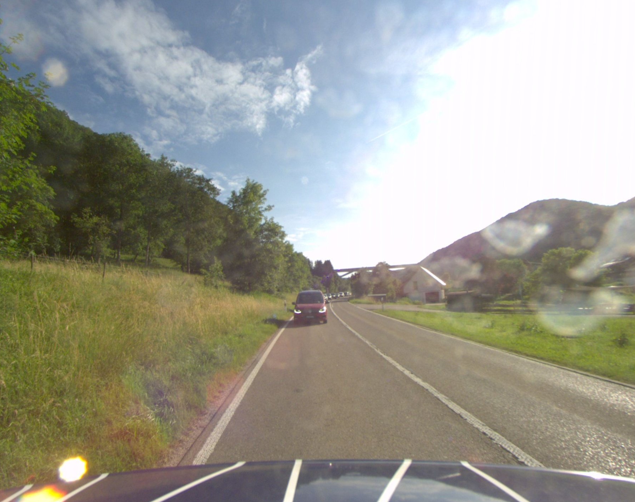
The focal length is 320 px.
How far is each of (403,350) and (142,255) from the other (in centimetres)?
6177

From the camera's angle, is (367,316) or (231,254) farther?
(231,254)

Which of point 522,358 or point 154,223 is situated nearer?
point 522,358

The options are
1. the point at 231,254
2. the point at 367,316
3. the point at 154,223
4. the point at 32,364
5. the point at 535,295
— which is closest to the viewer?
the point at 32,364

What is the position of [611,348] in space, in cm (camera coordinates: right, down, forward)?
(852, 288, 960)

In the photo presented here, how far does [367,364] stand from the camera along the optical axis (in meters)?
7.29

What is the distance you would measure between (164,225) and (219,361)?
5933 cm

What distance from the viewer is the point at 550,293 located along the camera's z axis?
5190cm

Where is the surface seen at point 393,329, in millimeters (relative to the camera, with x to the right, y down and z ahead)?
(3216, 3404, 13765)

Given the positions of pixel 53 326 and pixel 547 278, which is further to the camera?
pixel 547 278

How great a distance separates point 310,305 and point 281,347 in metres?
7.13

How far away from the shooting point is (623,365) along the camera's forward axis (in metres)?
7.56

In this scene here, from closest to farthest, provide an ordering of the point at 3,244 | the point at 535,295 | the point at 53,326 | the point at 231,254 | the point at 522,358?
1. the point at 53,326
2. the point at 3,244
3. the point at 522,358
4. the point at 231,254
5. the point at 535,295

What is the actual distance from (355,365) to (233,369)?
279 centimetres

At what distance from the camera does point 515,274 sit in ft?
229

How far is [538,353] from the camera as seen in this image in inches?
321

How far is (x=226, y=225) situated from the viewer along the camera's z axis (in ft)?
118

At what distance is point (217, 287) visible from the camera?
2732 cm

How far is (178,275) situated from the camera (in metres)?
43.8

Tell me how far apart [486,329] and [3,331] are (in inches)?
702

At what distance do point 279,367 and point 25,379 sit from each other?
458 cm

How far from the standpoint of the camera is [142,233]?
5462 centimetres

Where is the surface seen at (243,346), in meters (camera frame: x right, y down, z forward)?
(-2.19, 2.81, 9.12)
